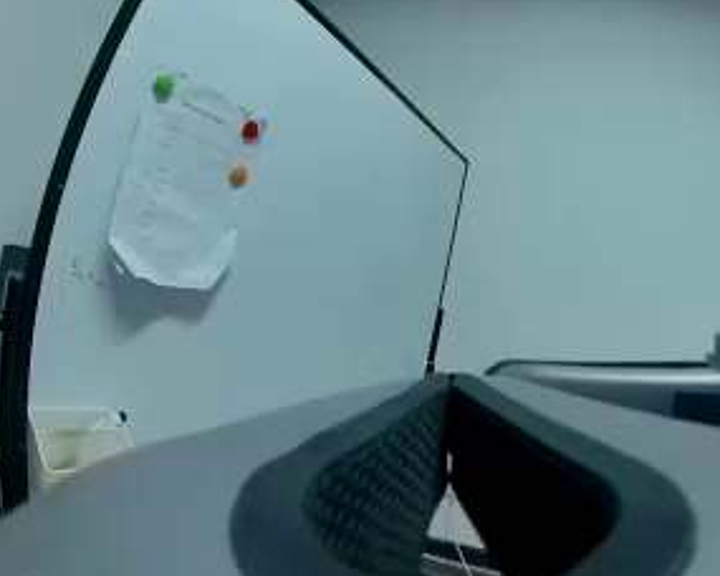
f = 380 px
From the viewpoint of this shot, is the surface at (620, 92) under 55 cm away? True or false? False
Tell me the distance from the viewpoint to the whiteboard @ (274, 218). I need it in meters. Approximately 0.683 m
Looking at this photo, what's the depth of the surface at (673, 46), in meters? Approximately 1.134 m
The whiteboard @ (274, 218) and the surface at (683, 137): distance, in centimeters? Approximately 165.6 cm
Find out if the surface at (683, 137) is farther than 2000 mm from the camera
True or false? False
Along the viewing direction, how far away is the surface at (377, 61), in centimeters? Approximately 166.8 cm
